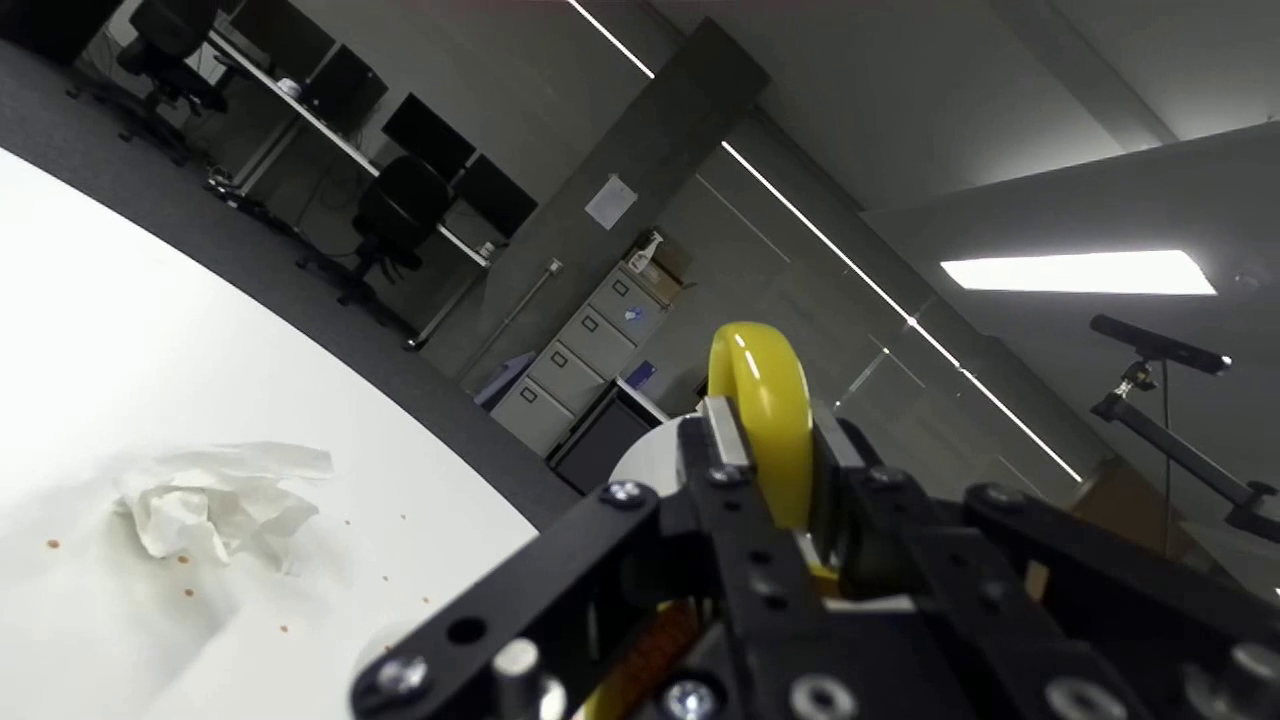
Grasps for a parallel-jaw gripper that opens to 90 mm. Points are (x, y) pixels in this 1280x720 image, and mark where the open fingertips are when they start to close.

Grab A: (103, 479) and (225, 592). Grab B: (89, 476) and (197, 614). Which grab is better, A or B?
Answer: A

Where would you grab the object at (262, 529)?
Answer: [[113, 467], [226, 590]]

